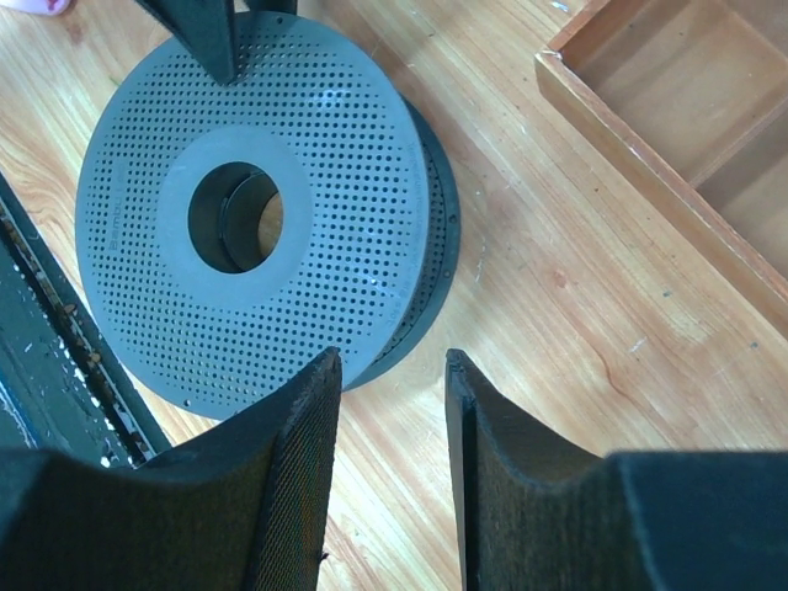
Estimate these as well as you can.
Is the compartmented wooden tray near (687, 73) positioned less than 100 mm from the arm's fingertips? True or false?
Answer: False
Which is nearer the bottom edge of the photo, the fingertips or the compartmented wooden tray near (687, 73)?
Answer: The fingertips
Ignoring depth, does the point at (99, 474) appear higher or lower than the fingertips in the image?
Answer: Lower
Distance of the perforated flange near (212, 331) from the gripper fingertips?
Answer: Roughly 147 mm
